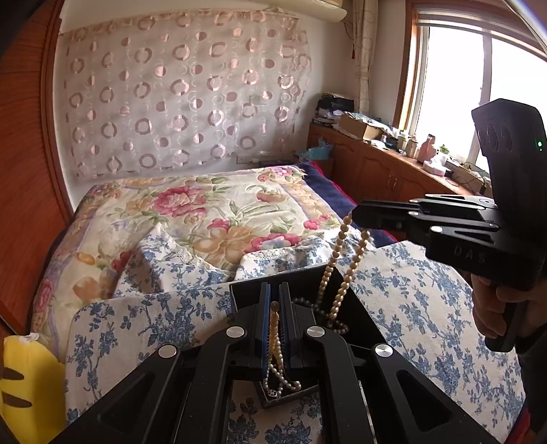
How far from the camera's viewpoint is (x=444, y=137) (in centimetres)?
132.1

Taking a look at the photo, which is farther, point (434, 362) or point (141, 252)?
point (141, 252)

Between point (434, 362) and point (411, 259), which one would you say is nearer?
point (434, 362)

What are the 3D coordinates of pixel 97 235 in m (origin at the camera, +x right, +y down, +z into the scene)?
(-0.713, 0.042, 0.674)

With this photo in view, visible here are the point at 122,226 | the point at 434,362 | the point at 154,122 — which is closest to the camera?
the point at 434,362

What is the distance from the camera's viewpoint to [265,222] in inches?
36.11

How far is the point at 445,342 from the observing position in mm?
211

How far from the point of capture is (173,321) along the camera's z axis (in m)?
0.23

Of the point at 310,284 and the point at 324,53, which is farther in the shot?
the point at 324,53

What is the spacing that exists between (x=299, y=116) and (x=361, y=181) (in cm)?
94.7

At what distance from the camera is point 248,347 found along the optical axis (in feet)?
0.24

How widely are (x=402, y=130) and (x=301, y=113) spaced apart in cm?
100.2

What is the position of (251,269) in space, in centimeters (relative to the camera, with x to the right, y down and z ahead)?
(-6.5, 14.0, 63.6)

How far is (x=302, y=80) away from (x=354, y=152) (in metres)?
0.91

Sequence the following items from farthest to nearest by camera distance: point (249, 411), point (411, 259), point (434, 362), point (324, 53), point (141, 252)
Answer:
point (324, 53) > point (141, 252) > point (411, 259) > point (434, 362) > point (249, 411)

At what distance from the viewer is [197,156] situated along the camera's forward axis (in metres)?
1.87

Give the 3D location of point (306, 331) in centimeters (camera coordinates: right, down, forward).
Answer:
(1.3, 4.2, 7.6)

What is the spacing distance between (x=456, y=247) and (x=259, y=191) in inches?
43.28

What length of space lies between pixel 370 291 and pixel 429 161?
57.40 inches

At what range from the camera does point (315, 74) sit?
181.7 centimetres

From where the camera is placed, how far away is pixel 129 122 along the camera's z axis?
141.5 cm

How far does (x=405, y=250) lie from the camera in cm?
38.8

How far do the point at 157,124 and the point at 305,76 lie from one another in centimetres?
143.8
